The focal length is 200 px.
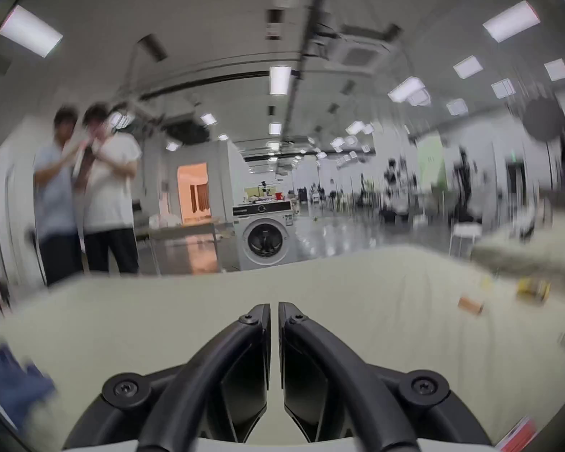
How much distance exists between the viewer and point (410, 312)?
0.418 m

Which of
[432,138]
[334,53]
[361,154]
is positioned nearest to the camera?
[334,53]

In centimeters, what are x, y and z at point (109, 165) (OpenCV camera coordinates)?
(-112.2, -37.8, 96.9)

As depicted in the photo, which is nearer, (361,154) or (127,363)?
(127,363)

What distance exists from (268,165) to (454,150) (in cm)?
600.2

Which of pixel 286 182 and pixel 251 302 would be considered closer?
pixel 251 302

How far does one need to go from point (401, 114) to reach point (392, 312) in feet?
25.578

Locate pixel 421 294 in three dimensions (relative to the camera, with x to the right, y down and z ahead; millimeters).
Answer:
(395, 199, 479)

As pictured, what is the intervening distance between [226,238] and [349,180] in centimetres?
500.3

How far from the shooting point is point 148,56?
337.8cm

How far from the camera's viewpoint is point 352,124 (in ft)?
22.964

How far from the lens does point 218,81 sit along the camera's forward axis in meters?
3.688

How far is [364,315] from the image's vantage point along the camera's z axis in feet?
1.503

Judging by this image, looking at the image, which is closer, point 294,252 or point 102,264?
point 102,264

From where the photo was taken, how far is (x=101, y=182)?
999 millimetres

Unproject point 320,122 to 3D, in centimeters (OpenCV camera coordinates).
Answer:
(148.4, -394.7, 706.1)

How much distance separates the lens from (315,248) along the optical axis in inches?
130.21

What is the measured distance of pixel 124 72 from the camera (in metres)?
3.586

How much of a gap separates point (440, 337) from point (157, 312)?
77.9cm

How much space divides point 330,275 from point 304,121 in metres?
7.592

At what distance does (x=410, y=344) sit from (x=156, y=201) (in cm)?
690.3

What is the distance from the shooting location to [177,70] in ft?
13.959

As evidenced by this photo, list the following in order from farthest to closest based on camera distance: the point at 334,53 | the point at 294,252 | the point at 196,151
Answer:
the point at 196,151 → the point at 334,53 → the point at 294,252
